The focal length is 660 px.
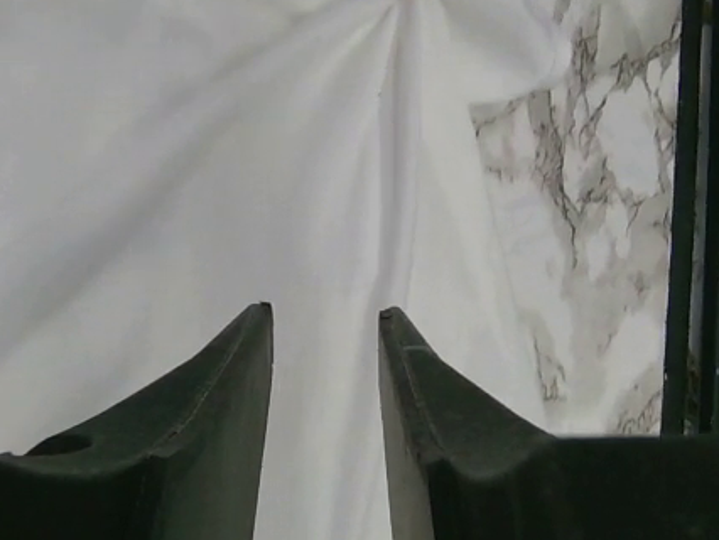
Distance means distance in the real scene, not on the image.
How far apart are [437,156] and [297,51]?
0.072m

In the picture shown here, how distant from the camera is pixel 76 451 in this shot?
71 millimetres

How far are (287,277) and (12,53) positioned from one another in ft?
0.394

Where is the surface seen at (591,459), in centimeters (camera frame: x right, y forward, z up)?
(1.2, 3.4, -1.0)

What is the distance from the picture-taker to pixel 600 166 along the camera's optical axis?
31.4 cm

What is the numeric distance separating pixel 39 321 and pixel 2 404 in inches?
1.11

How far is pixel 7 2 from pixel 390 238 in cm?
15.9

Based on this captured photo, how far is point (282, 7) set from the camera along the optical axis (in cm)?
24.0

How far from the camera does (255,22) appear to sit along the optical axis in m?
0.238

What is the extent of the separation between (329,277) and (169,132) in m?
0.079

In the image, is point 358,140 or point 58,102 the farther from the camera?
point 358,140

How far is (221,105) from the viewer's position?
235 mm

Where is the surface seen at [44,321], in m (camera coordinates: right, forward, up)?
(-0.104, 0.216, -0.017)

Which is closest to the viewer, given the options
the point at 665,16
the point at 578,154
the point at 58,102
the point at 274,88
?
the point at 58,102

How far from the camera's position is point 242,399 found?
0.113m

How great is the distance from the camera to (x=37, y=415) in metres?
0.216

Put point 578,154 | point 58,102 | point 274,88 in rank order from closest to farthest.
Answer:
point 58,102
point 274,88
point 578,154

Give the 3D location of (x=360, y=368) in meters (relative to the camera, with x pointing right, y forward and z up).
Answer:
(0.000, 0.261, -0.038)

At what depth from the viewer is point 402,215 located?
268 mm

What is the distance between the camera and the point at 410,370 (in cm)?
10.5

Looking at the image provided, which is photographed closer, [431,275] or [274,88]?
[274,88]

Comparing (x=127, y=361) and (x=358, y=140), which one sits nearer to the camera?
(x=127, y=361)

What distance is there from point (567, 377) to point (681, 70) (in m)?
0.170
